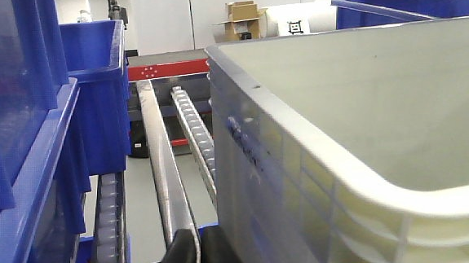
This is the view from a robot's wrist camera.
The arm's lateral step to align the jaws with the bin at pixel x=273, y=189 is 0.045 m to the right.
The fingertips would come level with the bin at pixel x=273, y=189 after a forward move of 0.105 m.
